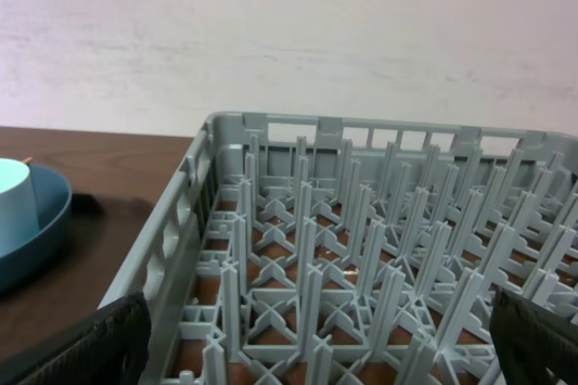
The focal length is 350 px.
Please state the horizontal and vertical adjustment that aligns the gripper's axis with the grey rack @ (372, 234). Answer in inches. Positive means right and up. 1.8, -2.8
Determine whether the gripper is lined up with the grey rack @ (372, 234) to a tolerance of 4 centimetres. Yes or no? No.
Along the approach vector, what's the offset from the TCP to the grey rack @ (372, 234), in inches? 6.5
